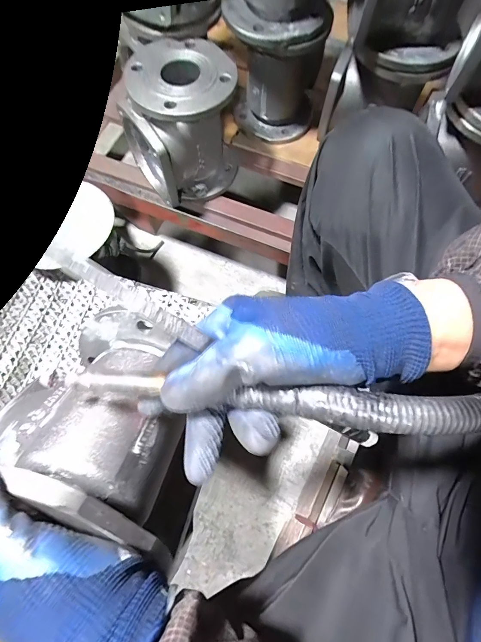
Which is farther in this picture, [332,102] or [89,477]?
[332,102]

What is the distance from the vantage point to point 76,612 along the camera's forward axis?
164 mm

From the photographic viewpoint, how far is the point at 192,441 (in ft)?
0.67

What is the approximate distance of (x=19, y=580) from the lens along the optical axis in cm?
16.6

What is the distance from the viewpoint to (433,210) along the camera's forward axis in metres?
0.30

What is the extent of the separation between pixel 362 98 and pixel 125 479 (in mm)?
730

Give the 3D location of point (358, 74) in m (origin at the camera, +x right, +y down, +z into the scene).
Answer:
(0.210, -0.438, 0.599)

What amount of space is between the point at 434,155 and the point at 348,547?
36.4 cm

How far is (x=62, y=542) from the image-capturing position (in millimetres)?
183

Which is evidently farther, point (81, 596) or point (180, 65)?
point (180, 65)

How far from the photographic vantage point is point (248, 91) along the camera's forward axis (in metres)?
0.71

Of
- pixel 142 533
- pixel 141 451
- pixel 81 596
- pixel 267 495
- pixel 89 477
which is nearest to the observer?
pixel 81 596

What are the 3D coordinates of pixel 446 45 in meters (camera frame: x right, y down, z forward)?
(0.314, -0.419, 0.513)

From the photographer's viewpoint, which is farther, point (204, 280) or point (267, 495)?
point (204, 280)

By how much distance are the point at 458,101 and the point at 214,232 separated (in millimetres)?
432

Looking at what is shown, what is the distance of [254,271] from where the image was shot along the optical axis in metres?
0.78

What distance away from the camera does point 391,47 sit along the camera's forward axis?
487 millimetres

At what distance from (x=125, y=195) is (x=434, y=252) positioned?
1.872ft

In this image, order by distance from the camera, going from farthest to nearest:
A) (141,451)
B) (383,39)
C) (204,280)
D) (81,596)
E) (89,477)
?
(204,280) > (383,39) > (141,451) > (89,477) > (81,596)

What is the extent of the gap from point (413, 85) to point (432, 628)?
0.73m

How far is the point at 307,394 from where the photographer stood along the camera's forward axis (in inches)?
7.29

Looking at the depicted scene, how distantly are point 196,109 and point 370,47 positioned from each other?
286 mm

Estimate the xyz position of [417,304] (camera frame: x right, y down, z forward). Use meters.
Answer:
(0.094, -0.009, 0.179)
